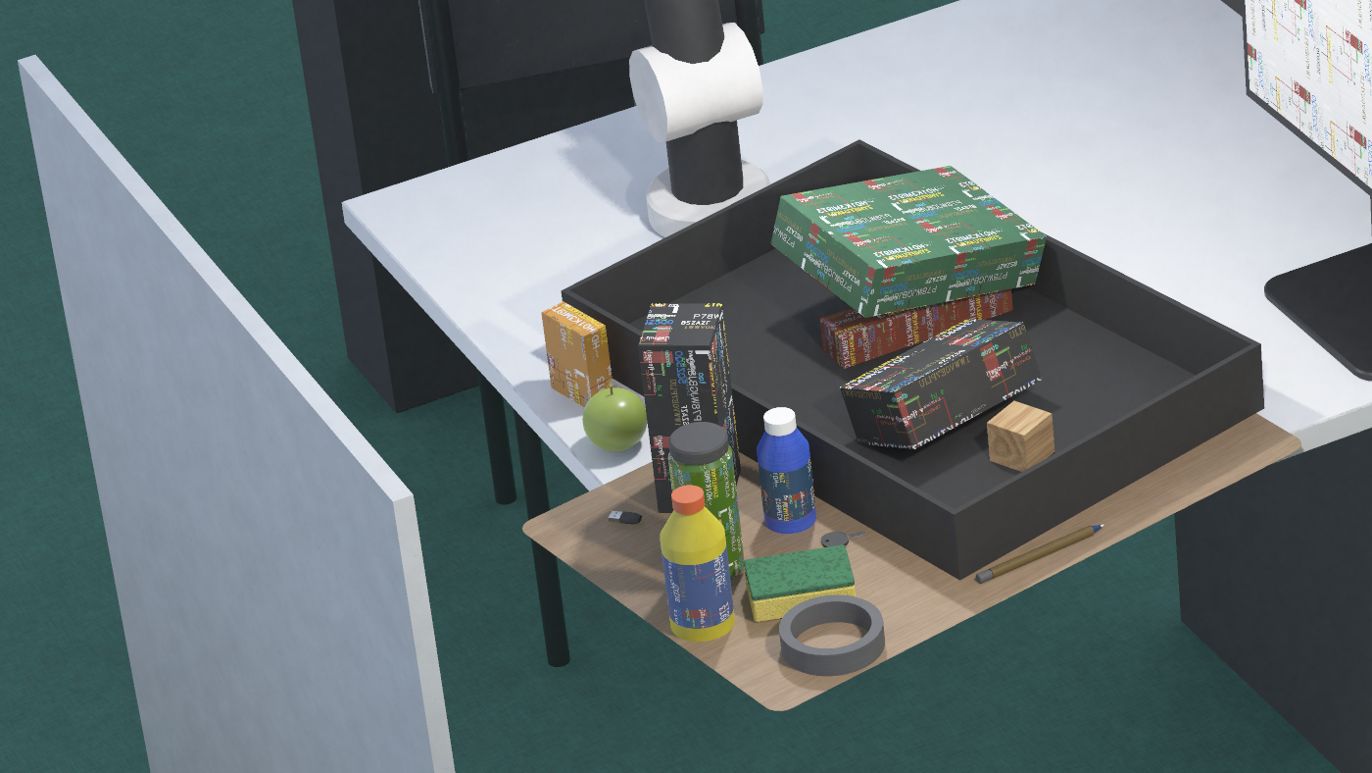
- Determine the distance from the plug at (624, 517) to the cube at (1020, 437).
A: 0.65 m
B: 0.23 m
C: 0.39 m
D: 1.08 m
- C
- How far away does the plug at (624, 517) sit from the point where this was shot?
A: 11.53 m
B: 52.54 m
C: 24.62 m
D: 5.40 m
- D
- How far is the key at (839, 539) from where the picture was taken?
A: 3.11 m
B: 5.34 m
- B
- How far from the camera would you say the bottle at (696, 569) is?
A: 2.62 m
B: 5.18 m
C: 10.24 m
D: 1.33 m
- B
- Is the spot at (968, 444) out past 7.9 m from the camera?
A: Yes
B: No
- B
